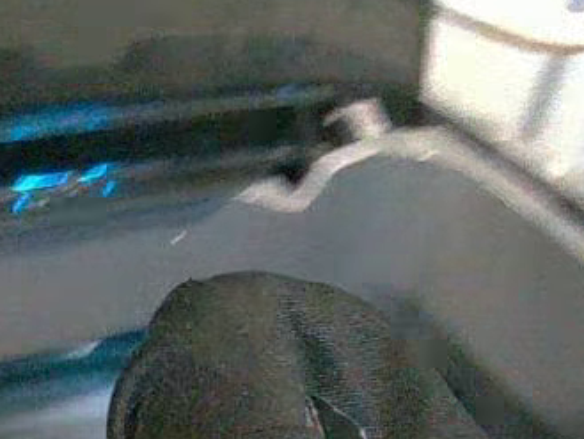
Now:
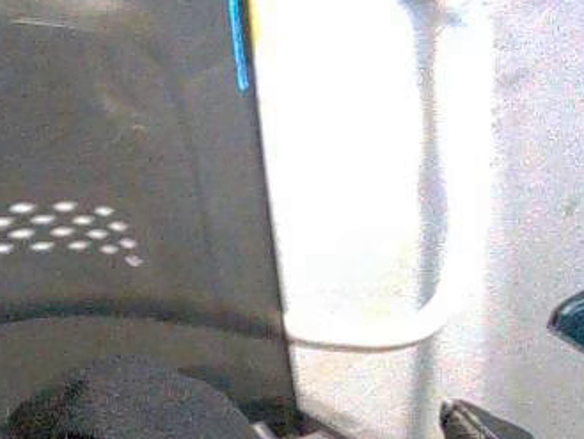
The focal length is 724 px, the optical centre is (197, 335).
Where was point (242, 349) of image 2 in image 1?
[369, 2]
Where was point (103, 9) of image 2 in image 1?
out of view
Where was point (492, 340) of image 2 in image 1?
out of view
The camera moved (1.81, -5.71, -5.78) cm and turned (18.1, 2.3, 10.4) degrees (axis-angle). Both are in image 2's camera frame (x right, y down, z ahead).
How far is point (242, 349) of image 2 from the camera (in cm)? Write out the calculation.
In image 1: (369, 2)
Lens distortion: small
Without the rotation = (369, 2) rotated by (-18.1, -2.3, -10.4) degrees = (287, 232)
Shift in y = 232 - 349 = -117 px
Pixels from centre = 232 - 335 = -103 px
Depth = (focal length × move down - pixels from centre × move ahead) / shift = (724 × (-5.71) - (-103) × (-5.78)) / (-117) = (-4134.04 - 595.34) / (-117) = -4729.38 / (-117) = 40.4 cm
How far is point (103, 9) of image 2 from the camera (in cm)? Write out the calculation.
In image 1: out of view, so can't triangulate
Depth ≈ 31.4 cm
